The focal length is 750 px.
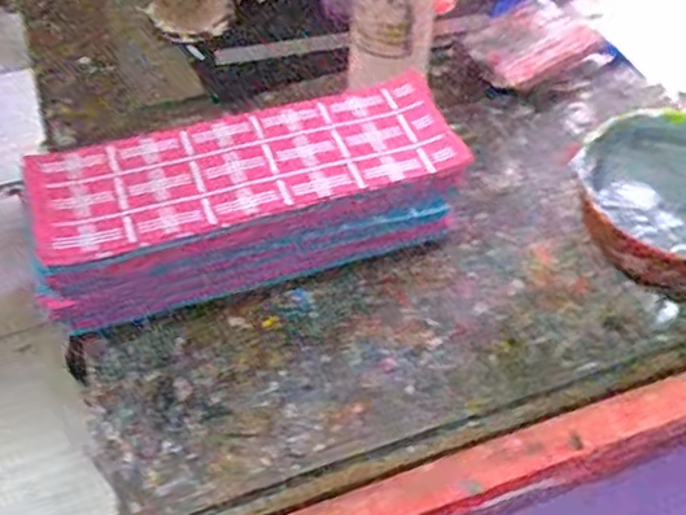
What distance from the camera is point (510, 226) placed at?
715mm

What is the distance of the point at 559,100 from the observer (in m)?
0.811

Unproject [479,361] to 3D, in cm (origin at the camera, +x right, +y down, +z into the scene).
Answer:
(11.2, 8.6, 62.4)

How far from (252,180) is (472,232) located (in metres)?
0.213

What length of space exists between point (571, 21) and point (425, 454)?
517 millimetres

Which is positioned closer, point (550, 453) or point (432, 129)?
point (550, 453)

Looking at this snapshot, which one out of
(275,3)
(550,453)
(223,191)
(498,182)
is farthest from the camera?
(275,3)

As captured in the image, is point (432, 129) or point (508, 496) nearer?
point (508, 496)

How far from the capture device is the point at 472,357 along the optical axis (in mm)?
625

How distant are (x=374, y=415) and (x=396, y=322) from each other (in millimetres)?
88

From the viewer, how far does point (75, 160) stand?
1.976 feet

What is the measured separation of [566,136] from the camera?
787mm

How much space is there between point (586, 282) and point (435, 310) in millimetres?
142

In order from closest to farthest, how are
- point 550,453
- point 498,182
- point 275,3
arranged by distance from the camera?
point 550,453 → point 498,182 → point 275,3

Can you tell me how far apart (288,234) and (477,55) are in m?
0.315

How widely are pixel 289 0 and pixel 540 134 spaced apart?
0.390 m

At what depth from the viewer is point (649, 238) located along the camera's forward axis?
2.031 ft

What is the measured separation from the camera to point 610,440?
0.535m

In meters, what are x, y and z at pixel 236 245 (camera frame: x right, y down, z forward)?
(-0.089, -0.010, 0.627)

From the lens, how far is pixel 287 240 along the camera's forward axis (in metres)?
0.641

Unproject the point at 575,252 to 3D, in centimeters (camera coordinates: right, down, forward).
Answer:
(21.4, -0.5, 70.0)

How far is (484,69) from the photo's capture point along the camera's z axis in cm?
79.8

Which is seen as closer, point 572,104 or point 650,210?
point 650,210
